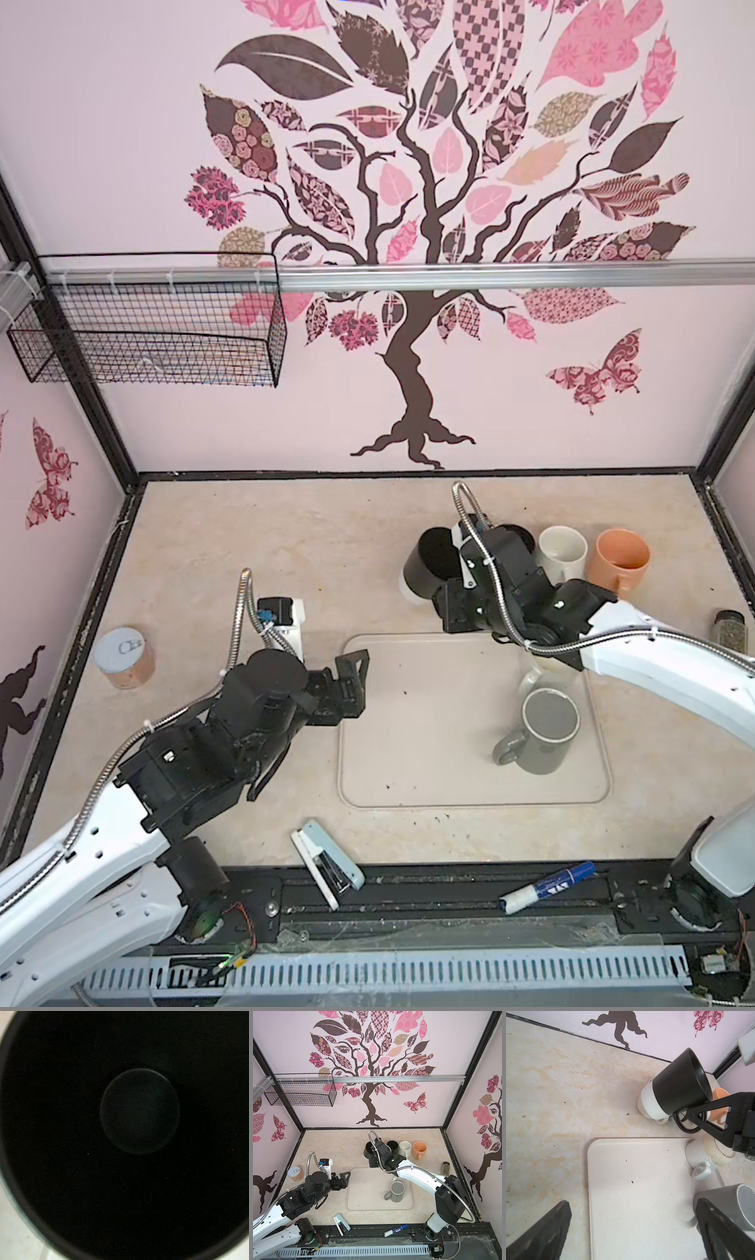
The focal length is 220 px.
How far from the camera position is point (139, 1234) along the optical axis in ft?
0.26

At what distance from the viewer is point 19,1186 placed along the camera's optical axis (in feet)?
0.20

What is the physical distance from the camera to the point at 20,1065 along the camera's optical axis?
69 millimetres

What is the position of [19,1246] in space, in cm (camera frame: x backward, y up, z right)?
(-32.4, -13.4, -13.7)

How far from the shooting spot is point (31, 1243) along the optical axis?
0.32 m

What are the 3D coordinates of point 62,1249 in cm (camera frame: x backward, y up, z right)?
(-6.2, -2.7, -1.5)

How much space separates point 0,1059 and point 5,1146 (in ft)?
0.07

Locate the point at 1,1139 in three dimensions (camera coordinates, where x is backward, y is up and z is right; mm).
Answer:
(-62, 0, -33)

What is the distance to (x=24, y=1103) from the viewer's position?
7.5 centimetres

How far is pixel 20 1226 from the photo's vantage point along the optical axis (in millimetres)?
329

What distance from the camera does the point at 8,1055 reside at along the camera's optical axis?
0.204 ft

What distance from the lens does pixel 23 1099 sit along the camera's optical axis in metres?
0.07

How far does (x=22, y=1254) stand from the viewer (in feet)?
1.05
